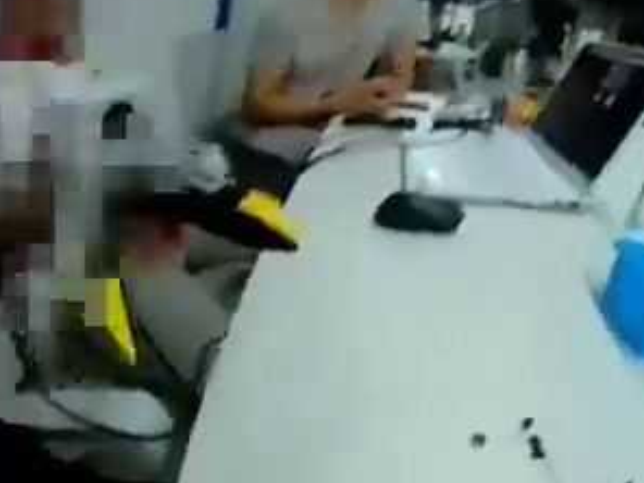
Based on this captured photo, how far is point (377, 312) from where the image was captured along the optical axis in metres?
0.371

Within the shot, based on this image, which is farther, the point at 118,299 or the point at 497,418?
the point at 497,418

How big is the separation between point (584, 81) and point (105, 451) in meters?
0.868

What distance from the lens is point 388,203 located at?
510mm

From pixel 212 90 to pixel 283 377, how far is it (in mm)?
1262

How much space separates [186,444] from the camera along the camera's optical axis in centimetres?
44.1

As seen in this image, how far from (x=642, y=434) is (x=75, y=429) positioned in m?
0.495

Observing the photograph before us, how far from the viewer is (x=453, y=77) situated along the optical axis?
4.934 metres

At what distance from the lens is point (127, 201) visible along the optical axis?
0.289m

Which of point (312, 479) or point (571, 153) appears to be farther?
point (571, 153)

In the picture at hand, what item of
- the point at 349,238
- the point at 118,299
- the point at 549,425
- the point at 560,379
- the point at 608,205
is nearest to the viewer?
the point at 118,299

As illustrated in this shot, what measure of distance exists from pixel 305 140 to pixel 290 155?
5.7cm

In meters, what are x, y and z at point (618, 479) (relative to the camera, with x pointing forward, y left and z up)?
(0.200, -0.170, -0.135)

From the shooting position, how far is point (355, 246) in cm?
47.4

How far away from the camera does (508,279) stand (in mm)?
407

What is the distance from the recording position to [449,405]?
272 millimetres

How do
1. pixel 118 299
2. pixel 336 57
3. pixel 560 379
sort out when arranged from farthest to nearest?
1. pixel 336 57
2. pixel 560 379
3. pixel 118 299

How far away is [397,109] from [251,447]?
1.069 meters

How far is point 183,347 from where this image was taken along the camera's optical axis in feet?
2.062

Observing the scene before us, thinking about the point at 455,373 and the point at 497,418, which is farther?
the point at 455,373

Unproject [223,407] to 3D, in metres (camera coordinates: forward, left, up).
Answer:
(0.288, 0.070, -0.106)

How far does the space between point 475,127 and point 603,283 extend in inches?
24.43

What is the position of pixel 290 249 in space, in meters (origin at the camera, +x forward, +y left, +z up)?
(0.281, 0.019, -0.004)
